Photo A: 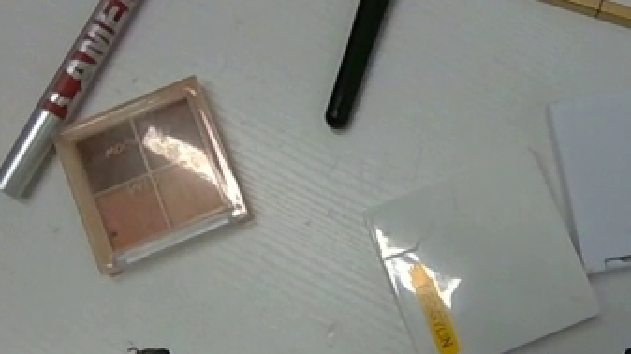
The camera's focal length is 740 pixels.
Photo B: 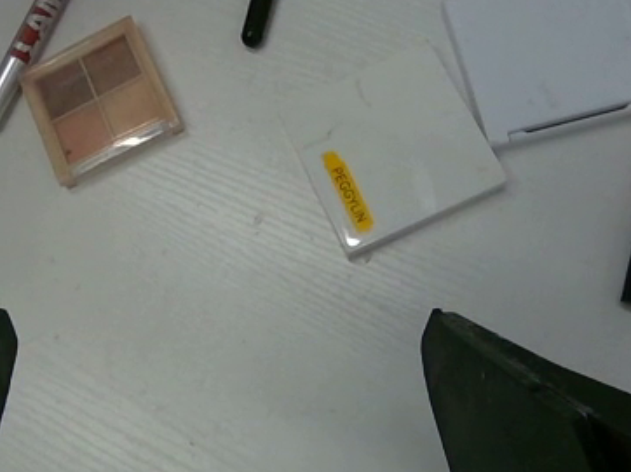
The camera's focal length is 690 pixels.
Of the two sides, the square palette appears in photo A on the left.
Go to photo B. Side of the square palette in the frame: left.
